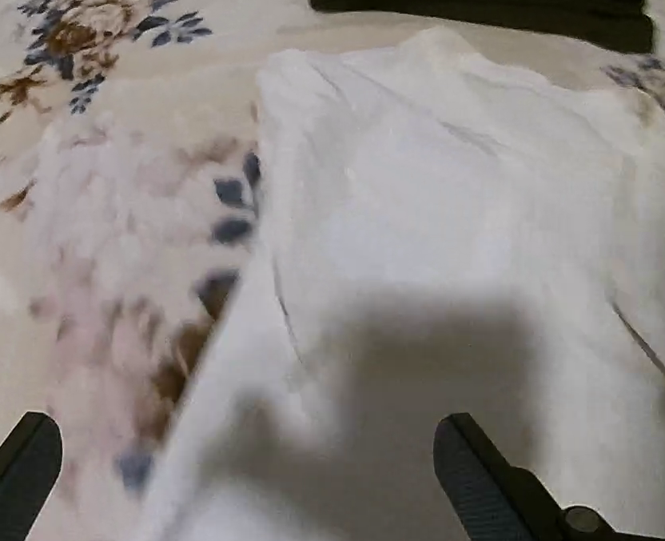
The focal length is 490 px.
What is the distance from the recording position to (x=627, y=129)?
0.810 feet

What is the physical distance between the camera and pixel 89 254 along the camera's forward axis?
289 mm

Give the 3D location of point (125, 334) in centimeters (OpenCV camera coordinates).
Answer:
(-12.0, 3.7, 26.8)

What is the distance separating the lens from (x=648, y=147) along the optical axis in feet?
0.795

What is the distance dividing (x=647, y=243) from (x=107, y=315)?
308mm

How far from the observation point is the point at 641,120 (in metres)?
0.250

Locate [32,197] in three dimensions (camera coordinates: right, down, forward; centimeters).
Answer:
(-21.7, -5.5, 30.9)

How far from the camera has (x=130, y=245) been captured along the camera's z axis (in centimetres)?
29.0

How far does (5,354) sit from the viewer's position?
0.263 m

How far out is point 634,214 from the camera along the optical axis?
0.742 ft

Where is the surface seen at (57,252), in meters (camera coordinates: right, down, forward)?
(-0.181, -0.012, 0.290)

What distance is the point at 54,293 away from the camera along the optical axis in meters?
0.279

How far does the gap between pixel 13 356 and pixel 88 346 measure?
0.186 feet

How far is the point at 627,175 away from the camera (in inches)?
9.24

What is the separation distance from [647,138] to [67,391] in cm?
37.8
